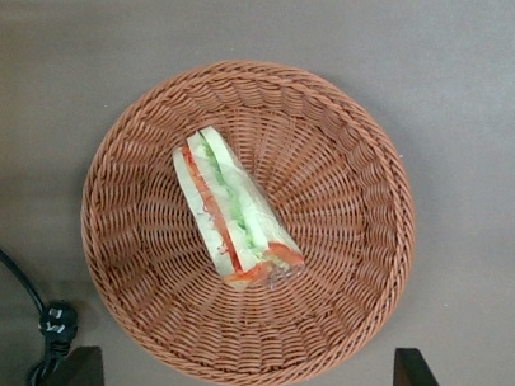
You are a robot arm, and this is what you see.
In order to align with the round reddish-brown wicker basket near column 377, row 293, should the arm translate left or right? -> Right.
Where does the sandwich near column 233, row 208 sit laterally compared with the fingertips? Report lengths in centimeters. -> Left 3.0 centimeters.
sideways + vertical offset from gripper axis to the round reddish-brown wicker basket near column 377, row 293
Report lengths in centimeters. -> Right 9.1 centimeters, down 7.9 centimeters.
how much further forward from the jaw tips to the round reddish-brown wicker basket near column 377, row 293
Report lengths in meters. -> 0.266 meters.
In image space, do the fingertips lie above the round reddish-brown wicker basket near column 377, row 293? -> No.
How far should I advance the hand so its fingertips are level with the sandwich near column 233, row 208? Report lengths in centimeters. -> 22.6 centimeters.
